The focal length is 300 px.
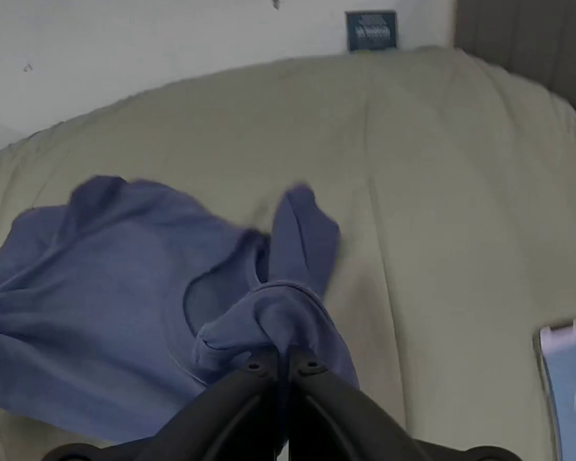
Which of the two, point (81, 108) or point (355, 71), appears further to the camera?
point (81, 108)

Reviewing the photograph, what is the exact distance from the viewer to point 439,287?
0.823 ft

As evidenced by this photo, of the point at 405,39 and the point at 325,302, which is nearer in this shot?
the point at 325,302

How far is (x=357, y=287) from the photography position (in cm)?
26.5

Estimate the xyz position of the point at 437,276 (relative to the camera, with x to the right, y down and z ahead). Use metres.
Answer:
(0.142, 0.044, 0.259)

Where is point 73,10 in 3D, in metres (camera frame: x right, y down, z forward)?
(-0.739, -0.752, 0.645)

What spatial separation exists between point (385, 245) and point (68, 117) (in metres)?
1.273

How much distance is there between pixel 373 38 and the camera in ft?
2.788

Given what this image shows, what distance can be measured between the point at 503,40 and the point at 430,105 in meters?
0.386

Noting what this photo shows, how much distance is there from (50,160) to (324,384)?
0.841 meters

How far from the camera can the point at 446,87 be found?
0.509m

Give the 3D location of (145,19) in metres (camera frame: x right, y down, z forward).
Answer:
(-0.468, -0.690, 0.734)

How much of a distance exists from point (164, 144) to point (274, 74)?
36.3 centimetres

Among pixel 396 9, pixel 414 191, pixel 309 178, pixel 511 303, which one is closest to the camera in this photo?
pixel 511 303

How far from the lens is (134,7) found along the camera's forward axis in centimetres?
69.5

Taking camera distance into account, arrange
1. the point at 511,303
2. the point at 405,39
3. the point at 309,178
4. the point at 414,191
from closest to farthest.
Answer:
the point at 511,303 < the point at 414,191 < the point at 309,178 < the point at 405,39

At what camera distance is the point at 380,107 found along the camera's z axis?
1.565ft

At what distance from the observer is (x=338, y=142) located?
41.9 cm

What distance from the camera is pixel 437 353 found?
21.2 centimetres

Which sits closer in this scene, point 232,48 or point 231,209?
point 231,209

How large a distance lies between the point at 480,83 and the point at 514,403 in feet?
2.017

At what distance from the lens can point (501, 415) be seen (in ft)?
0.538

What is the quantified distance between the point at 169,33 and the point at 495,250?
3.432ft
